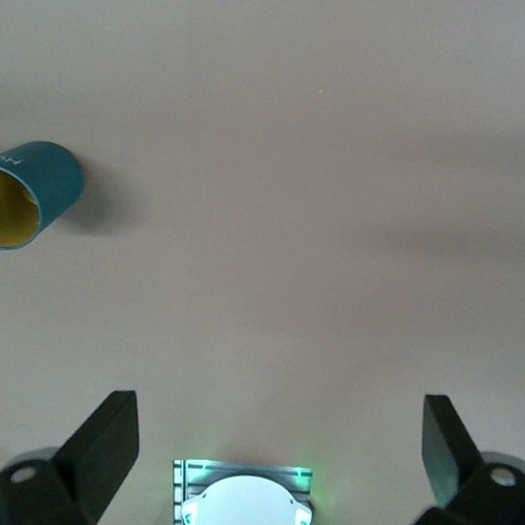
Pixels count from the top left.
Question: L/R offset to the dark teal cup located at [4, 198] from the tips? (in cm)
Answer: left: 29.5

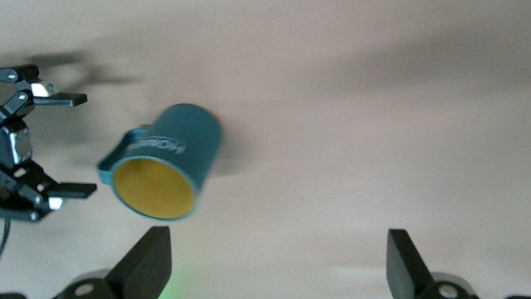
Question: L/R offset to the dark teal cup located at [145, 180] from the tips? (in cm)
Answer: left: 14.5

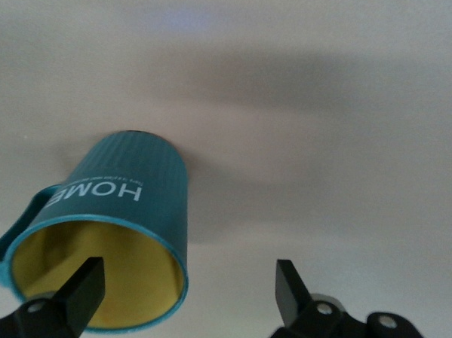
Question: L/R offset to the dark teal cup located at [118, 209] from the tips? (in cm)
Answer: left: 2.9

